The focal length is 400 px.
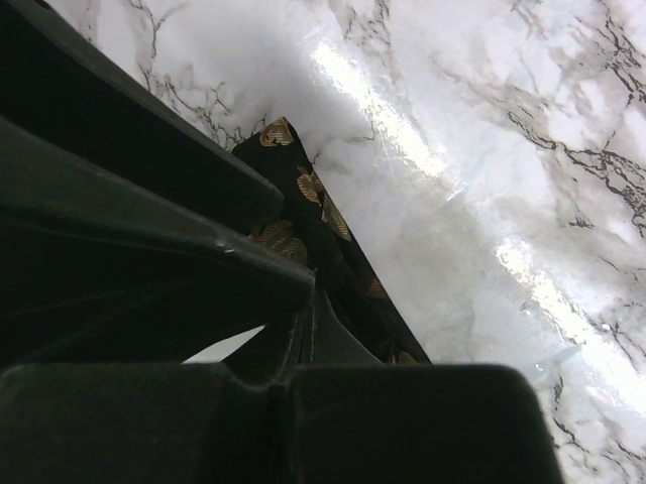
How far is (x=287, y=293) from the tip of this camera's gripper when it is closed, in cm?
5.2

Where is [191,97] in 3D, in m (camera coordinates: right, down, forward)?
(-0.060, -0.065, 0.175)

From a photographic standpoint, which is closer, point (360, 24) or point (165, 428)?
point (165, 428)

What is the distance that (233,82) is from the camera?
0.170 m

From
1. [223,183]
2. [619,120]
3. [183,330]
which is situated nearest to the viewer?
[183,330]

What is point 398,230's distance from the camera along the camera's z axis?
0.160 metres

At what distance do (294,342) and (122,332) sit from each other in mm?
37

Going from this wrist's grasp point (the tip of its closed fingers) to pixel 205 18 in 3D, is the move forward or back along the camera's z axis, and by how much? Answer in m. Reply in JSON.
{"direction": "forward", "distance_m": 0.021}

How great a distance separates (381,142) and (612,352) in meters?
0.118

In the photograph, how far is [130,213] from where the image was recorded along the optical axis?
0.063 metres

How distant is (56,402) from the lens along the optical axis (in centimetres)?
3.2

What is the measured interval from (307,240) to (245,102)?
0.068 meters

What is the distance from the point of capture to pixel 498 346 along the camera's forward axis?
0.508 feet

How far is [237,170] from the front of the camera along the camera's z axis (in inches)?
4.45

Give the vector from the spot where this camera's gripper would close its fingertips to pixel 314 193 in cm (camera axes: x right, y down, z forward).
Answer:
(0.2, -3.9, 0.5)

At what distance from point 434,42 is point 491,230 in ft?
0.246

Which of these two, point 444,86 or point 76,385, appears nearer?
point 76,385

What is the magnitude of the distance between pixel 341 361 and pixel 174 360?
0.043 m

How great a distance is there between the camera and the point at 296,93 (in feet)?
0.539

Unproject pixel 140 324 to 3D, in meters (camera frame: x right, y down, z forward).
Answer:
(-0.039, 0.017, 0.083)

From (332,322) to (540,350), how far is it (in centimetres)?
9.5

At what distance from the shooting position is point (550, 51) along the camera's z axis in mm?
142

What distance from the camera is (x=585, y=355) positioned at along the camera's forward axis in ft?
0.485

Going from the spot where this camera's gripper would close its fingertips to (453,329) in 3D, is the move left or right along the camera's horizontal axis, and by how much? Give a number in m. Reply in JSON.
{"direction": "right", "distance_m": 0.057}

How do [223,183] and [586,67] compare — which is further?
[586,67]

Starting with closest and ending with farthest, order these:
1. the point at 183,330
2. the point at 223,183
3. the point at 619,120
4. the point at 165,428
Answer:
the point at 165,428 → the point at 183,330 → the point at 223,183 → the point at 619,120

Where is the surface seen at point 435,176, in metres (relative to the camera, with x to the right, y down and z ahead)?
(0.043, -0.026, 0.155)
